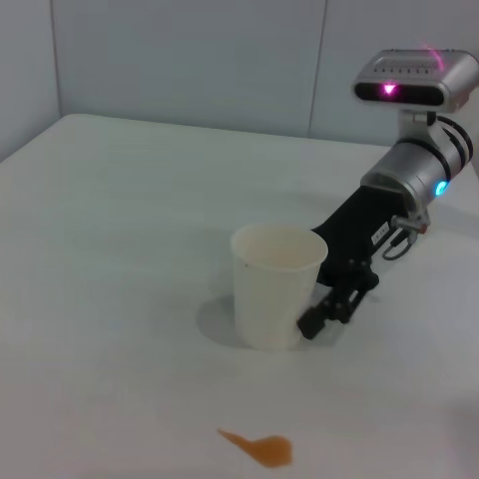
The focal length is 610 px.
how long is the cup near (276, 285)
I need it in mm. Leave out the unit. 96
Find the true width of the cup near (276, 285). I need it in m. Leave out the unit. 0.059
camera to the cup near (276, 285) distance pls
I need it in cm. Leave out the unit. 43.0
